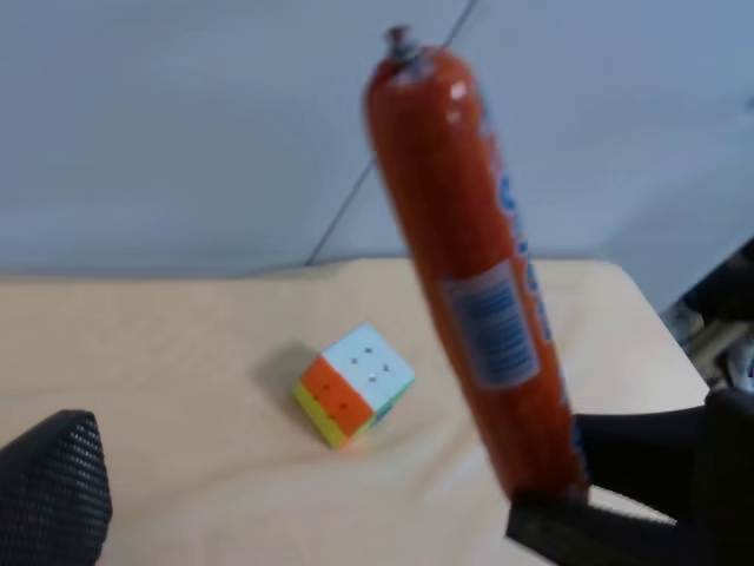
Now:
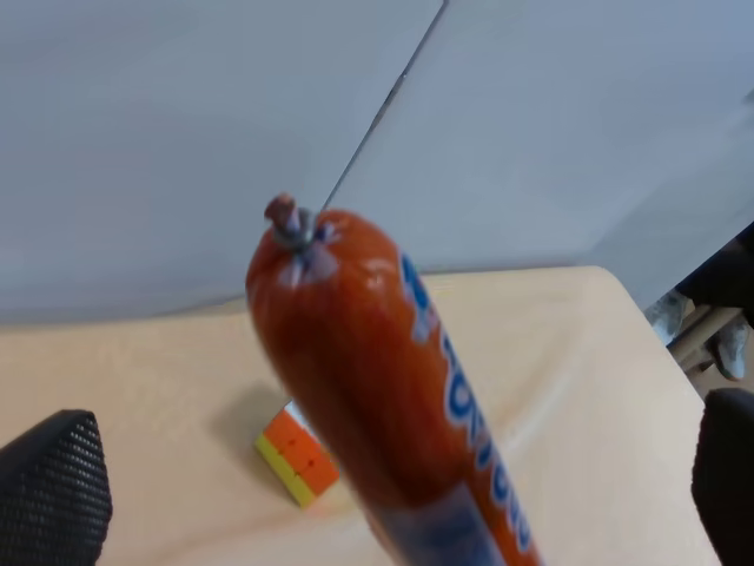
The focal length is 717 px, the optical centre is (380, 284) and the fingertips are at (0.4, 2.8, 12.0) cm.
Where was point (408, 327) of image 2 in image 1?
[477, 122]
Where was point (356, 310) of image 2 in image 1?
[444, 102]
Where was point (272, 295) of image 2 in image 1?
[386, 99]
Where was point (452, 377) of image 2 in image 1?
[502, 178]
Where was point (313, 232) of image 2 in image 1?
[417, 53]
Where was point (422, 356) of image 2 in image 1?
[484, 147]
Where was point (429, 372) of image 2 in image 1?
[488, 161]
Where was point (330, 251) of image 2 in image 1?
[428, 63]
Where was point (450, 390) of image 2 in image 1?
[500, 186]
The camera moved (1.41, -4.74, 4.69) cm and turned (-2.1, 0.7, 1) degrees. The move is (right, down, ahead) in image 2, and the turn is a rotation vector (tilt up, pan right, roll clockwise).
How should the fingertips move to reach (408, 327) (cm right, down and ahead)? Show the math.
In image 1: (477, 122)
Lens distortion: small
Without the rotation = (477, 122) rotated by (2.1, -0.7, -1) degrees = (466, 93)
Parallax in y = 93 - 327 = -234 px
Pixels from centre = 93 - 284 = -191 px
Depth = (focal length * move down - pixels from centre * move ahead) / parallax = (717 * (-4.74) - (-191) * 4.69) / (-234) = (-3398.58 - (-895.79)) / (-234) = -2502.79 / (-234) = 10.7 cm
Right of the camera = (x - centre x) * depth / focal length = (408 - 380) * 10.7 / 717 = 0.4 cm
Down from the camera = (y - centre y) * depth / focal length = (327 - 284) * 10.7 / 717 = 0.6 cm
Offset = (right, down, depth) - fingertips = (0.4, 0.6, 10.7) - (0.4, 2.8, 12.0) = (0.0, -2.2, -1.3) cm
Would the fingertips close on that exact spot? no
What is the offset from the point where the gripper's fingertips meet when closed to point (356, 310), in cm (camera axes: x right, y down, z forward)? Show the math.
In image 1: (444, 102)
Lens distortion: small
Without the rotation = (444, 102) rotated by (2.1, -0.7, -1) degrees = (432, 73)
Parallax in y = 73 - 310 = -237 px
Pixels from centre = 73 - 284 = -211 px
Depth = (focal length * move down - pixels from centre * move ahead) / parallax = (717 * (-4.74) - (-211) * 4.69) / (-237) = (-3398.58 - (-989.59)) / (-237) = -2408.99 / (-237) = 10.2 cm
Right of the camera = (x - centre x) * depth / focal length = (356 - 380) * 10.2 / 717 = -0.3 cm
Down from the camera = (y - centre y) * depth / focal length = (310 - 284) * 10.2 / 717 = 0.4 cm
Offset = (right, down, depth) - fingertips = (-0.3, 0.4, 10.2) - (0.4, 2.8, 12.0) = (-0.7, -2.4, -1.8) cm
Would the fingertips close on that exact spot? no
